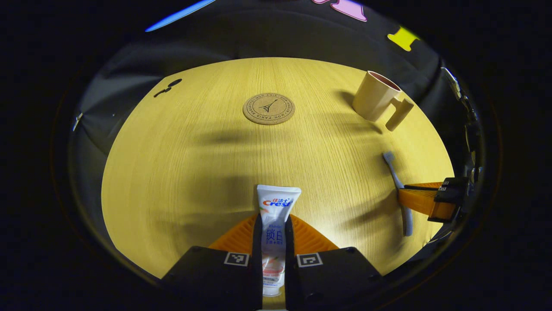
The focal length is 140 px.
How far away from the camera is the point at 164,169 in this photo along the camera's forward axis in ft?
0.508

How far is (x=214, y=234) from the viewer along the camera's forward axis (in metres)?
0.122

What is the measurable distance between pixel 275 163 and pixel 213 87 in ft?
0.853

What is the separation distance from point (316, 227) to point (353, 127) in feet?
0.636

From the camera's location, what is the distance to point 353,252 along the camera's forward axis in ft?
0.188

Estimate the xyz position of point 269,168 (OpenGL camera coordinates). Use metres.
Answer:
(-0.007, -0.013, -0.167)

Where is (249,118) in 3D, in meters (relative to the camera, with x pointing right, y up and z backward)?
(-0.040, 0.072, -0.205)

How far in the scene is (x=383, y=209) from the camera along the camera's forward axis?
0.141 metres

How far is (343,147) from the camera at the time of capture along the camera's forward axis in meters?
0.189

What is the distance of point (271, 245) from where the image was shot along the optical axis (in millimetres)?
100

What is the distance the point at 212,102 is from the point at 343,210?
0.297 metres

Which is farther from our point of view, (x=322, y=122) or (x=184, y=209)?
(x=322, y=122)

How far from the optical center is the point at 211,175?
15.7cm

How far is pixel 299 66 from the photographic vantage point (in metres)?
0.338

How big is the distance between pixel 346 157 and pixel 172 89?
1.540 ft

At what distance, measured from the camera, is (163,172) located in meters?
0.153

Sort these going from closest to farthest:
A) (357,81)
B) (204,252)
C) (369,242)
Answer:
(204,252), (369,242), (357,81)

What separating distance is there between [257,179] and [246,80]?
27.0 cm

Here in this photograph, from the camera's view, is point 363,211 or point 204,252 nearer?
point 204,252

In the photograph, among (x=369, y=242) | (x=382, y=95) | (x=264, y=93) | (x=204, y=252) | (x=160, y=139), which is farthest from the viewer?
(x=264, y=93)

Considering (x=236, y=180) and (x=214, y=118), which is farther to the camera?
(x=214, y=118)

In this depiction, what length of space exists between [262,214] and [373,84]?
27.2 centimetres

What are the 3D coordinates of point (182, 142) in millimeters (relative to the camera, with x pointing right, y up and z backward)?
(-145, 29, -179)
